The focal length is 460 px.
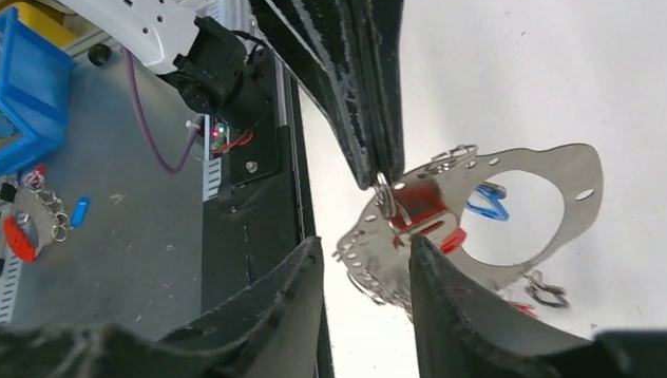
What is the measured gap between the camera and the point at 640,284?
343 mm

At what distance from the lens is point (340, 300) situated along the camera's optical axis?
45.5cm

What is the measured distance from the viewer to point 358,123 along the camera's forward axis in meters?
0.136

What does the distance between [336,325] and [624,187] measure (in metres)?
0.293

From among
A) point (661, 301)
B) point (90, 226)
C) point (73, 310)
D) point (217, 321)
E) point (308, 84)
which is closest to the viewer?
point (217, 321)

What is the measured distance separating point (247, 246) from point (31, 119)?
0.444m

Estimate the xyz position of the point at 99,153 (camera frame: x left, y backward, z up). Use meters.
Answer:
(0.356, -0.725, 0.054)

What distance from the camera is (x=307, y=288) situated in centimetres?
11.0

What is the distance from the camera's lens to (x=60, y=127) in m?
0.775

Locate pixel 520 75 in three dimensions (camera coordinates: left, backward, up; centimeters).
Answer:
(-19.4, -45.7, 11.7)

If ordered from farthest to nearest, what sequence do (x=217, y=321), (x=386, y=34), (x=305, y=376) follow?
(x=386, y=34)
(x=305, y=376)
(x=217, y=321)

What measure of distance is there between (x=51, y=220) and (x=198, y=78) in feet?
1.235

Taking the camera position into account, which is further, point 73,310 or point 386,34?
point 73,310

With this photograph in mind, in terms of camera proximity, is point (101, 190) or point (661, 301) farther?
point (101, 190)

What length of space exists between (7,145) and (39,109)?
0.083 m

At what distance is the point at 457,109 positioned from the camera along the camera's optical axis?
475 millimetres

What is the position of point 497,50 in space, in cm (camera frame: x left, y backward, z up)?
(-17.8, -48.0, 15.0)

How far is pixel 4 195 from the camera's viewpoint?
76.4 cm

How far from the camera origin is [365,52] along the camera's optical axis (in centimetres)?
12.9

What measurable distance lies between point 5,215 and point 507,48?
79.1cm

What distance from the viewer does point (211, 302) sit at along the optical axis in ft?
1.721

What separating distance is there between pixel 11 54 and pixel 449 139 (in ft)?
2.254

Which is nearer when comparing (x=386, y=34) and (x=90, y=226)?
(x=386, y=34)
